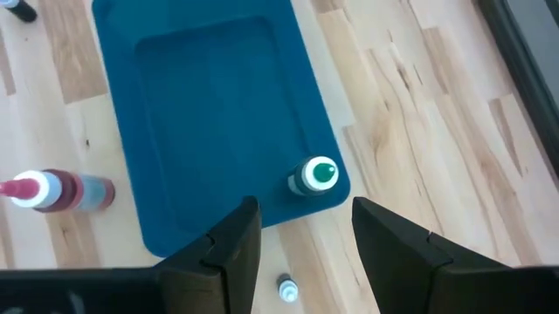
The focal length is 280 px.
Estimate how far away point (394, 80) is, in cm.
35.7
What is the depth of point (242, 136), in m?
0.329
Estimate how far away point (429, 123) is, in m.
0.353
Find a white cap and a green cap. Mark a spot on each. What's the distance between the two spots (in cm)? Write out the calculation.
White cap: at (288, 287), depth ≈ 27.1 cm
Green cap: at (325, 169), depth ≈ 22.4 cm
Offset across the image ≈ 11.8 cm
Depth offset = 27.1 - 22.4 = 4.7 cm
Straight-line distance = sqrt(offset across the image^2 + depth offset^2) = sqrt(11.8^2 + 4.7^2) = 12.7 cm
